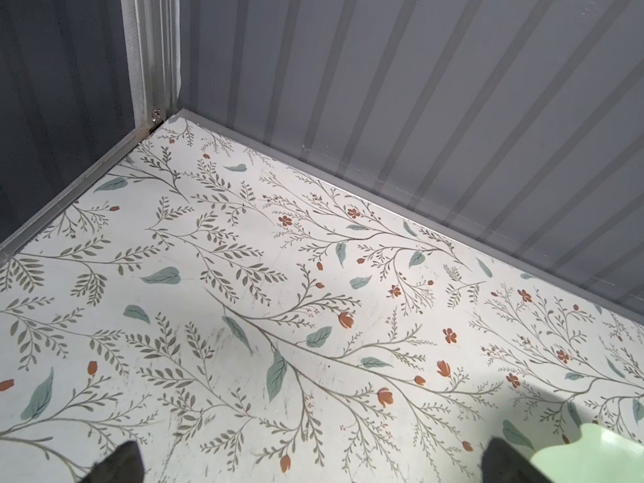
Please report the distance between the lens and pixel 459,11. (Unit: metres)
0.354
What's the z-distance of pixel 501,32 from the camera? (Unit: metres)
0.356
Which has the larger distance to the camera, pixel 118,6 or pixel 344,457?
pixel 118,6
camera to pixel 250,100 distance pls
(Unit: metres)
0.465
